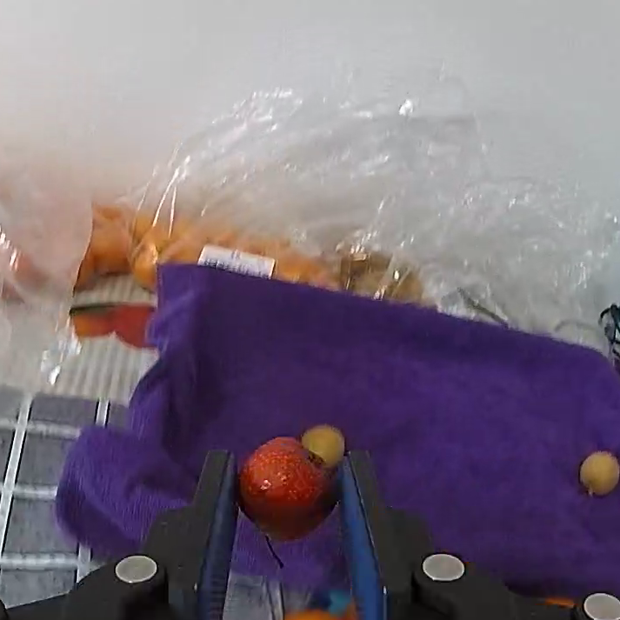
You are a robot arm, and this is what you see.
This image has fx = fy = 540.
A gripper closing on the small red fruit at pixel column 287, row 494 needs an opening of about 1.8cm.
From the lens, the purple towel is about 33.4cm away.
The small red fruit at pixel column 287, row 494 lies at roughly 10.7cm from the camera.
